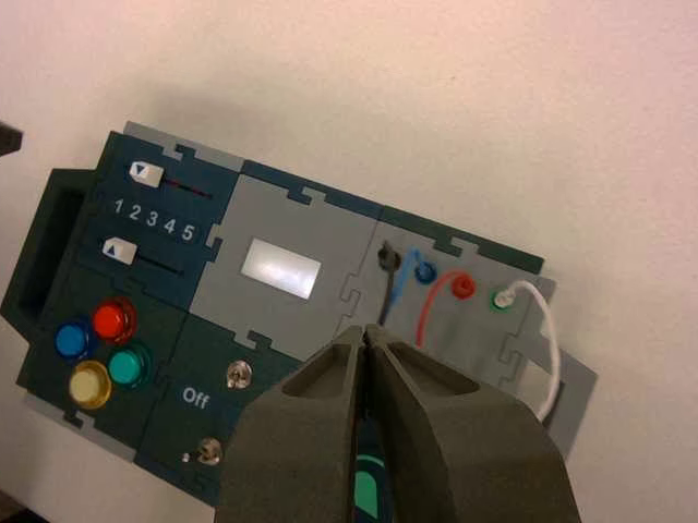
nearer to lens (the spot at (241, 281) / the spot at (398, 149)) - The spot at (241, 281).
nearer to lens (the spot at (564, 211) / the spot at (203, 473)) - The spot at (203, 473).
nearer to lens (the spot at (257, 484) / the spot at (240, 149)) - The spot at (257, 484).
camera-to-spot at (490, 189) distance - 35.4 centimeters.
distance between the spot at (203, 473) and the spot at (257, 484) - 26.0 centimeters.
